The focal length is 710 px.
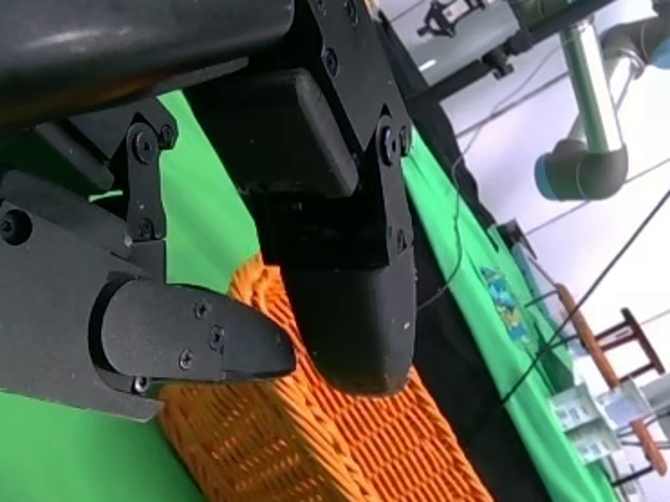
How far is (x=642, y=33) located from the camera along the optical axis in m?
1.618

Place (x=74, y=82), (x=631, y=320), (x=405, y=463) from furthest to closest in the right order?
(x=631, y=320)
(x=405, y=463)
(x=74, y=82)

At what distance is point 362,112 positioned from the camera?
12.4 cm

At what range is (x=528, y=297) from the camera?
55.05 inches

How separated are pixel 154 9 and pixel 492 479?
1041 millimetres

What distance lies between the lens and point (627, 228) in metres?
1.974

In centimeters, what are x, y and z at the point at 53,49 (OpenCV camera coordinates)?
(-2.4, -1.7, 5.9)

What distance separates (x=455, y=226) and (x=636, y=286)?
1.093 m

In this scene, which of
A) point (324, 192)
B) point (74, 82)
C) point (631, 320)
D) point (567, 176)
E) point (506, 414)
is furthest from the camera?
point (567, 176)

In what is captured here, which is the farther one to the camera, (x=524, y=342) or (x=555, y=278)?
(x=555, y=278)

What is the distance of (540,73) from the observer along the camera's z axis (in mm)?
1854

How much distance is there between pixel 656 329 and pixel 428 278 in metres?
1.247

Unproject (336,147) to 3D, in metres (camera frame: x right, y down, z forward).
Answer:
(0.000, -0.017, 0.119)

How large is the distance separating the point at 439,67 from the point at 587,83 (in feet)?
1.219

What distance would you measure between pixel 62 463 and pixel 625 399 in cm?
90.8

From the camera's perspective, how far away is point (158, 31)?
6.9cm

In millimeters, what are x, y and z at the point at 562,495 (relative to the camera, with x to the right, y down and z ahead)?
(314, 338, 993)

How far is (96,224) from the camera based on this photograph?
0.359ft

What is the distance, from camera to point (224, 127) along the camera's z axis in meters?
0.119

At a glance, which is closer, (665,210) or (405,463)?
(405,463)

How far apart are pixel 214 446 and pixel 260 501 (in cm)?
3.4

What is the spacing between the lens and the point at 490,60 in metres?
0.884

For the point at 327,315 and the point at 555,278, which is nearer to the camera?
the point at 327,315
